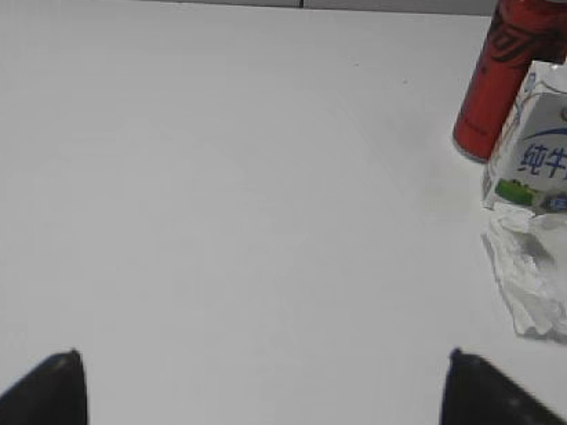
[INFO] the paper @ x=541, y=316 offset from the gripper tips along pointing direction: 271 mm
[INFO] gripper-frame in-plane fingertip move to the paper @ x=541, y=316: Right: 176 mm, down: 132 mm
